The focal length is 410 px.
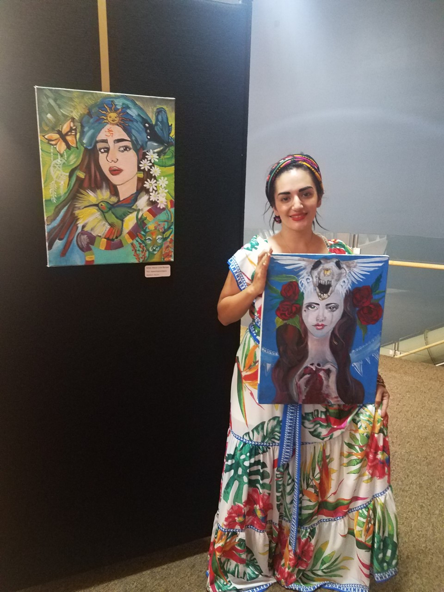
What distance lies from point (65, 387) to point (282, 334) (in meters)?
0.73

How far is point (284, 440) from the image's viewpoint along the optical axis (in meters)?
1.38

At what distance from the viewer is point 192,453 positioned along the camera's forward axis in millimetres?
1610

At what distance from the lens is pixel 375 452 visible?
1.40m

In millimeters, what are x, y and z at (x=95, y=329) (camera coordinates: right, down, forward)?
(-414, 108, 1350)

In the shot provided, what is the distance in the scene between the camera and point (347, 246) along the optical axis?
1.40m

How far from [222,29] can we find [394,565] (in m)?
1.92

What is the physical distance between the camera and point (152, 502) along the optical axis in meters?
1.60

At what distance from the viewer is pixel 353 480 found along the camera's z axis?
55.8 inches

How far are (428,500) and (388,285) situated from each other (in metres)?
2.15

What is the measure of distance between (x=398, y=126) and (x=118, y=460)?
3.44 m

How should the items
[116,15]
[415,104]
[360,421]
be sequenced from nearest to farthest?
[116,15], [360,421], [415,104]

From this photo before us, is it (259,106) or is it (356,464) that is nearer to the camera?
(356,464)

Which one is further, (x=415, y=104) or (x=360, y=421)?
(x=415, y=104)

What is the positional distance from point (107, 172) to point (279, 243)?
0.57 metres

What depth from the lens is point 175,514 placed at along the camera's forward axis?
1.65 m

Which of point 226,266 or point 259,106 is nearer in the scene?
point 226,266

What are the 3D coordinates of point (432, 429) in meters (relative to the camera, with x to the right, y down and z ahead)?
(1.42, 0.90, 2.78)

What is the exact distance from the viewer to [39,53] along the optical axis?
1.10 m

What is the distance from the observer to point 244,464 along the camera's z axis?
1400mm

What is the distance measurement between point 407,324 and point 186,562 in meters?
3.02

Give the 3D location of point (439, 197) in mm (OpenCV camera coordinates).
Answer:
(1848, -840, 3514)

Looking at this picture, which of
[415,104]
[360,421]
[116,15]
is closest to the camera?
[116,15]
